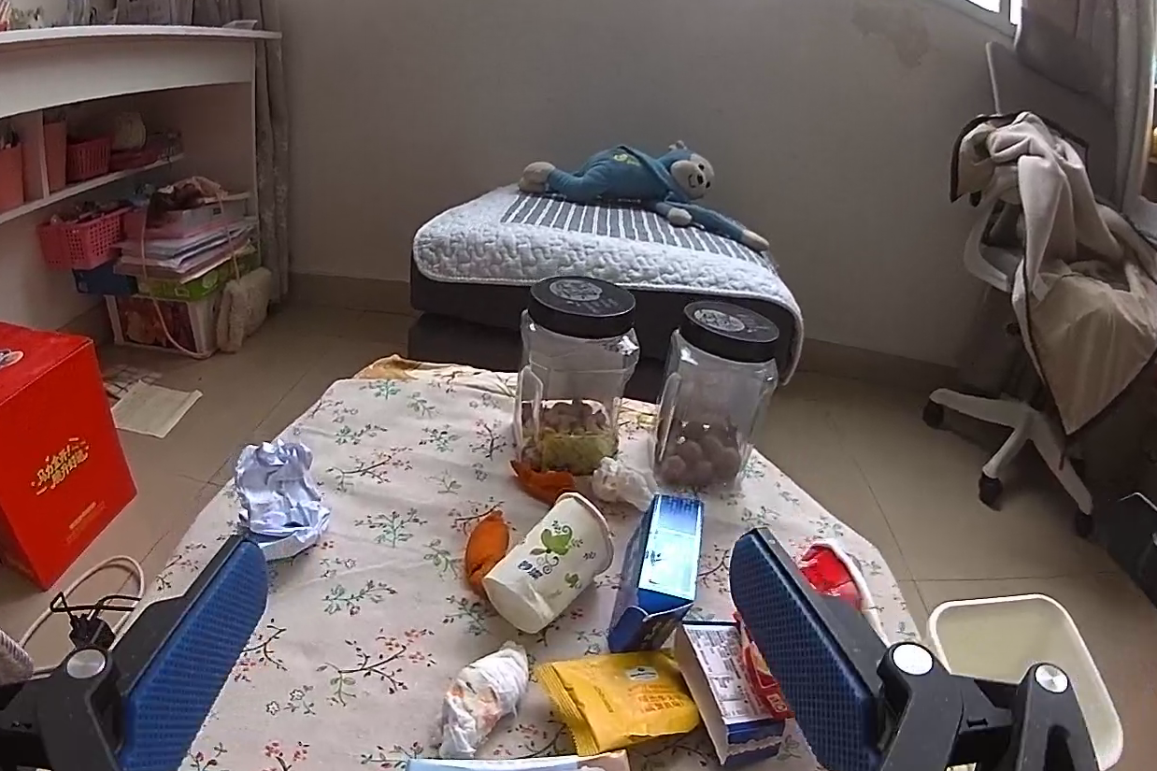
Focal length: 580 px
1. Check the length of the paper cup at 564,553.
about 95 mm
